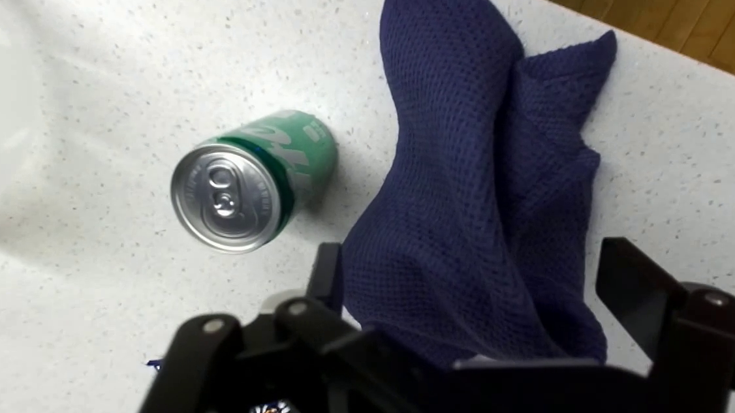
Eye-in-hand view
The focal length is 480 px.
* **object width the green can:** 2.0 inches
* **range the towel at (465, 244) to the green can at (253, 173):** 4.7 inches
